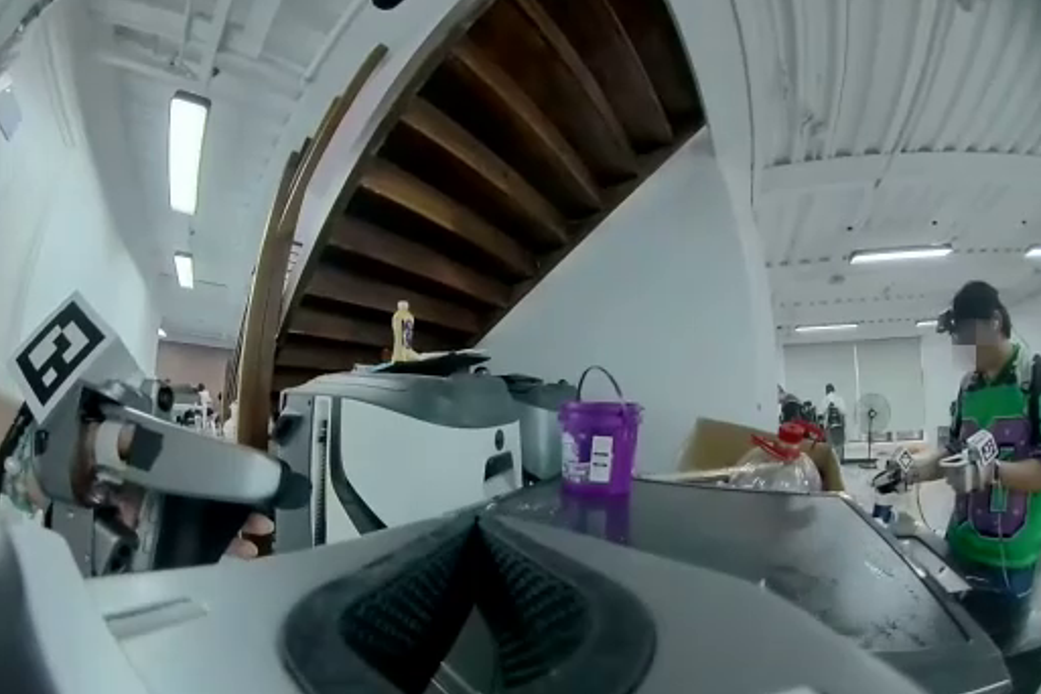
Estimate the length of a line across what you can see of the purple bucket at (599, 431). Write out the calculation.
Actual size ≈ 14.1 cm
Edges: (563, 431), (638, 431)
Size in pixels = 638 - 563 = 75 px
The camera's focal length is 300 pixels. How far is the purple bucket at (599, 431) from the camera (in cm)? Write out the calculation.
Depth = focal length * actual size / size in pixels = 300 * 14.1 / 75 = 56.4 cm
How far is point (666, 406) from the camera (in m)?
1.404
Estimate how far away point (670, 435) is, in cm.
138.2
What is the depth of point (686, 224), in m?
1.355
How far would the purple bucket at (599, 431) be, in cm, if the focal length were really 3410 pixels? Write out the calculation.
Depth = focal length * actual size / size in pixels = 3410 * 14.1 / 75 = 641.1 cm
